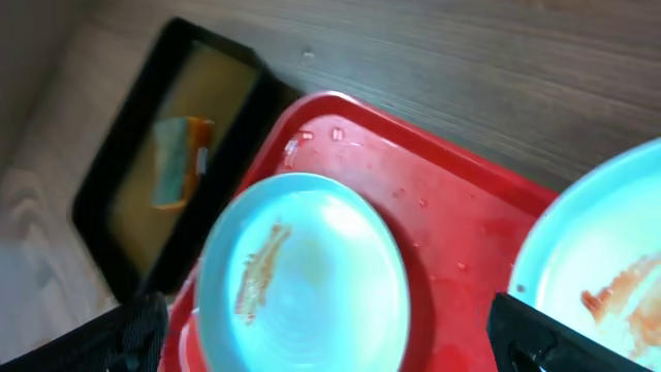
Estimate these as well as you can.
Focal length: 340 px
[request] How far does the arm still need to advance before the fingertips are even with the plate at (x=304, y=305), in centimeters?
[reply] 12.0 centimeters
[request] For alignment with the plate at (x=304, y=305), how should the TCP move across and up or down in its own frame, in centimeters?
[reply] left: 1.8 centimeters / down: 11.6 centimeters
